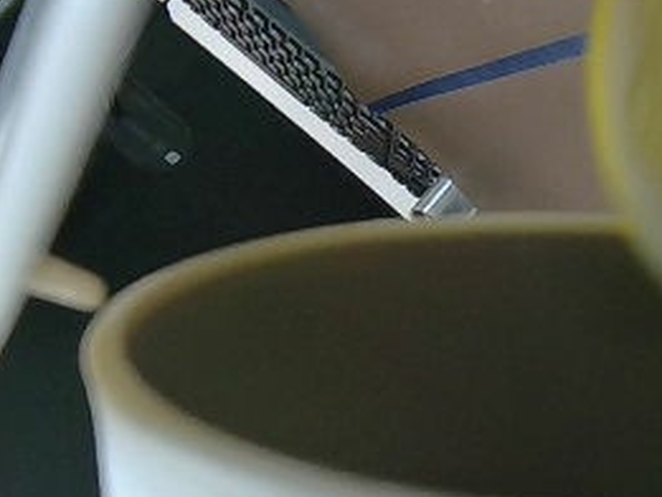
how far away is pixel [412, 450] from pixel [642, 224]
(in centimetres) 4.4 cm.
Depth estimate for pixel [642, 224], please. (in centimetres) 14.0 cm.
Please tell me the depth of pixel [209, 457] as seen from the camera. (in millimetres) 101 mm.
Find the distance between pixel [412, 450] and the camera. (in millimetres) 156 mm.
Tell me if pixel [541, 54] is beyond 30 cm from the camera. Yes.
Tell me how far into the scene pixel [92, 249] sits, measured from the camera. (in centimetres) 77.8 cm.
